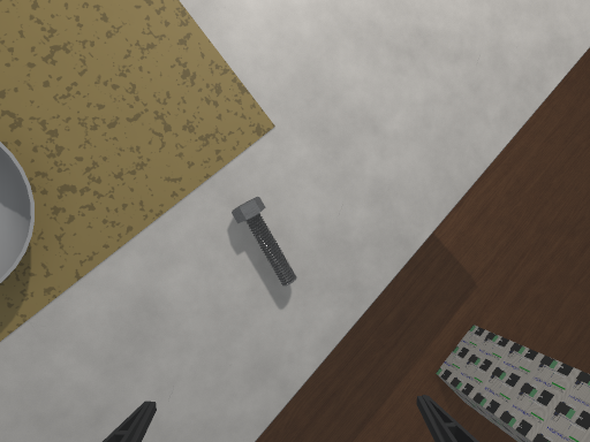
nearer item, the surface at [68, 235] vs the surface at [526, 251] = The surface at [68, 235]
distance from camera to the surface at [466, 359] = 1210 mm
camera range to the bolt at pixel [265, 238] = 381 mm
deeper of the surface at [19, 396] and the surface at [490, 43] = The surface at [490, 43]
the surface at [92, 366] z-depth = 361 mm
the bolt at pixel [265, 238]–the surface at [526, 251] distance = 1360 mm
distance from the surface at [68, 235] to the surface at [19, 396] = 168 mm
